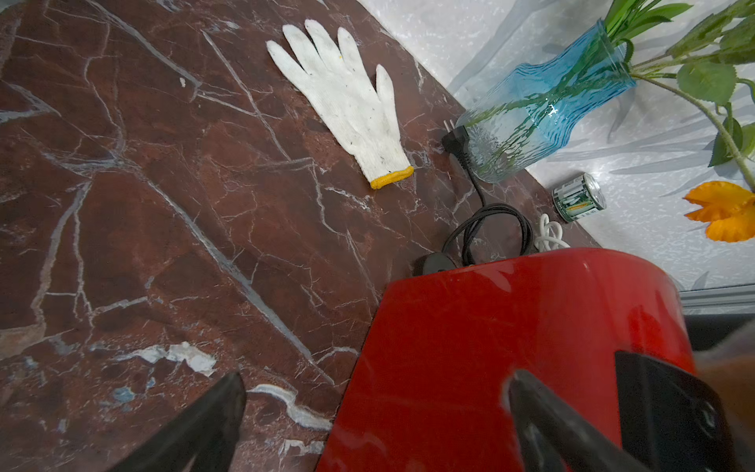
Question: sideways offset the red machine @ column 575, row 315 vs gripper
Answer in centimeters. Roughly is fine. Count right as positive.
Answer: 10

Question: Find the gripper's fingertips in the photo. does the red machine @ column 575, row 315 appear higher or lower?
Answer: Higher

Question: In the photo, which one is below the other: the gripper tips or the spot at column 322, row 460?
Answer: The spot at column 322, row 460

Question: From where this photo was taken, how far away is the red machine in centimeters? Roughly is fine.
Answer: 13

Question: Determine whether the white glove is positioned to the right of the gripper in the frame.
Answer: No

